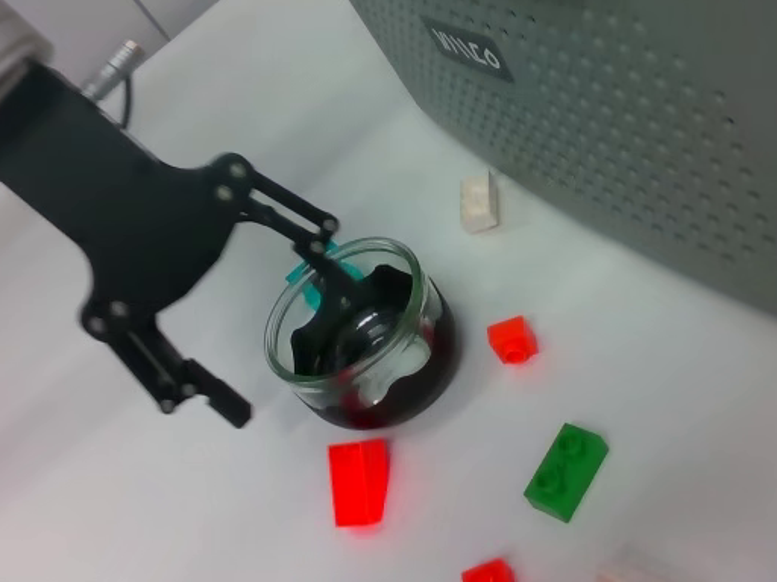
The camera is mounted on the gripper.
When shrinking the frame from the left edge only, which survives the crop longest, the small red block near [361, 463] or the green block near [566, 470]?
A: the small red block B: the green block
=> B
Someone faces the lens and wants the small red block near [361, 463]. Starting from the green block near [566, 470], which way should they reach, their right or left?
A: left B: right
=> B
